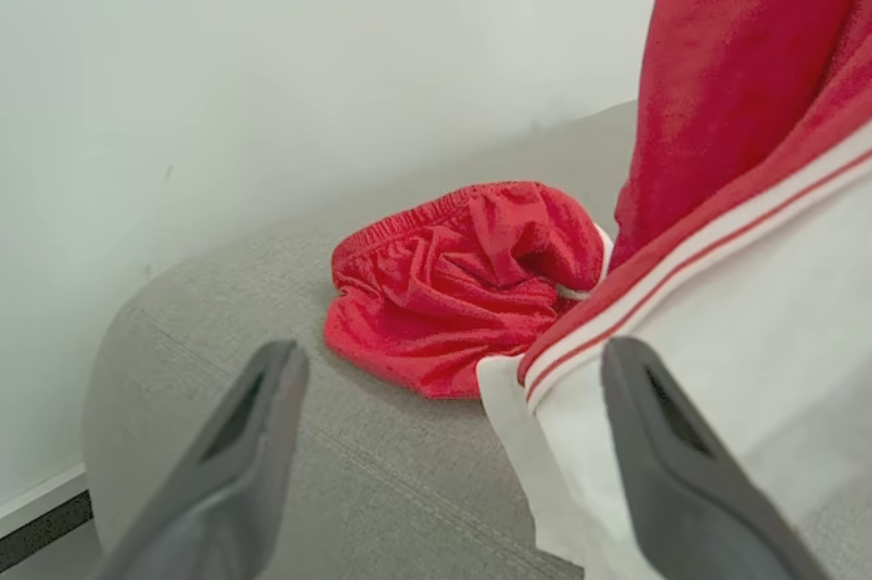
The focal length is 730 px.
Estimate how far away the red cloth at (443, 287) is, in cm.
45.1
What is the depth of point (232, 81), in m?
0.686
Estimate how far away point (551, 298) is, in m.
0.455
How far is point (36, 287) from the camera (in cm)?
60.4
